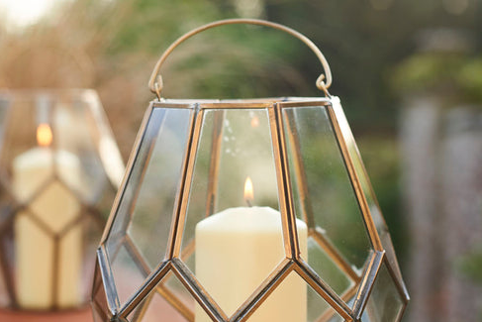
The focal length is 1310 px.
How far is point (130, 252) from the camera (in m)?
0.85
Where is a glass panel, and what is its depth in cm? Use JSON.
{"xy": [228, 210], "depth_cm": 82.1}
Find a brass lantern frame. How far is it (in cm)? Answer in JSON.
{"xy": [175, 265], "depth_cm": 79.5}
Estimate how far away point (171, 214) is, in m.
0.81
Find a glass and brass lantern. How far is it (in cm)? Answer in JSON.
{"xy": [246, 300], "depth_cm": 79.1}
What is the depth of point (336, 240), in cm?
84.2
